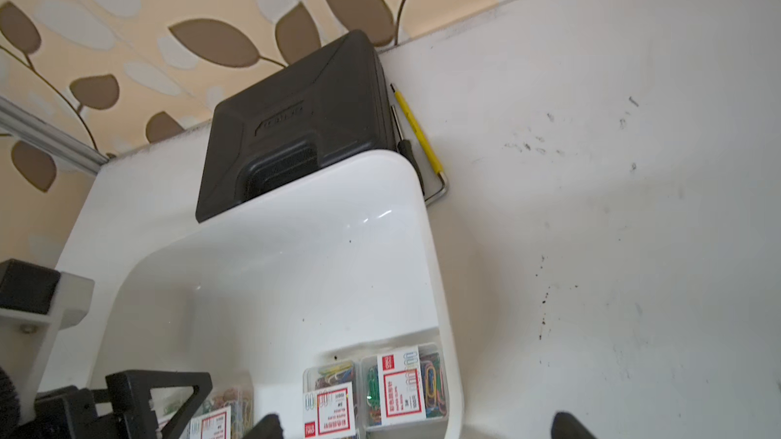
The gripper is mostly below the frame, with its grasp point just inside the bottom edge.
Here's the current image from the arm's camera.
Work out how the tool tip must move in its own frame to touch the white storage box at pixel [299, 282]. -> left by 12.2 centimeters, down by 9.8 centimeters, forward by 23.6 centimeters
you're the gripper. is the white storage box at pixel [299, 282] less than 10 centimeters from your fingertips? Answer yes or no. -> no
